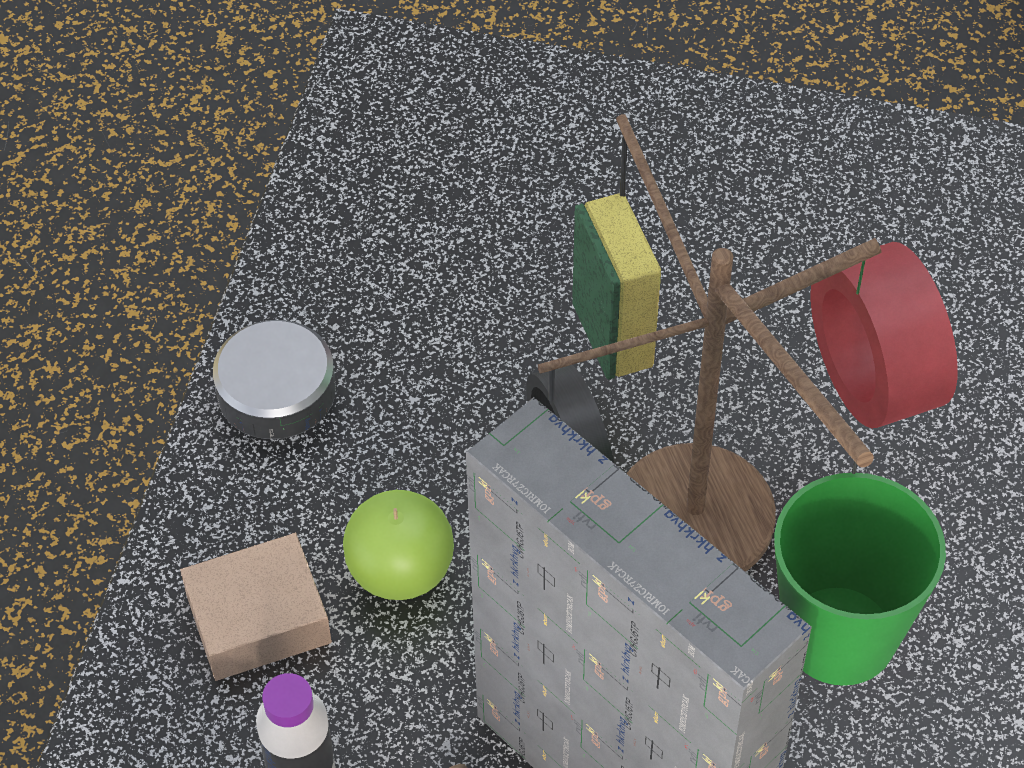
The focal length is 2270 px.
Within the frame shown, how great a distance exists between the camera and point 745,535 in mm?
1539

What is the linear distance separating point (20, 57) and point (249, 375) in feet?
4.81

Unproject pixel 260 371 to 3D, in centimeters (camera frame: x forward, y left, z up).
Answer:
(159.5, 17.7, 0.9)

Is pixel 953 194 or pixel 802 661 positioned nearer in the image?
pixel 802 661

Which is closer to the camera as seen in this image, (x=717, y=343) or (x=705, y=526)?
(x=717, y=343)

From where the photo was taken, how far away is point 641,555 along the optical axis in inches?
46.61

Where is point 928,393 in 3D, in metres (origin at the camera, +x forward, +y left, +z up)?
(1.425, -0.261, -0.006)

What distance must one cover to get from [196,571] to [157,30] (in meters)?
1.58

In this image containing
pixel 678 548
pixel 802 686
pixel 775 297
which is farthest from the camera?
pixel 802 686

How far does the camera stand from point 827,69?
2.90m

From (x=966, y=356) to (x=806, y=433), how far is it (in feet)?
0.45

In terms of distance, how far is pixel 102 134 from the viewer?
112.15 inches

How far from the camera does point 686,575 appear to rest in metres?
1.18

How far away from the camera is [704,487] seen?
4.994ft

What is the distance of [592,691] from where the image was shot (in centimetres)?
129.6

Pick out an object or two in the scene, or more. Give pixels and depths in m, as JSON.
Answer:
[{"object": "bottle", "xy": [293, 725], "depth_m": 1.375}, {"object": "cup", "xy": [856, 569], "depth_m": 1.267}]

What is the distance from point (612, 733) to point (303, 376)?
0.40 meters

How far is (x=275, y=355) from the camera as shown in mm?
1603
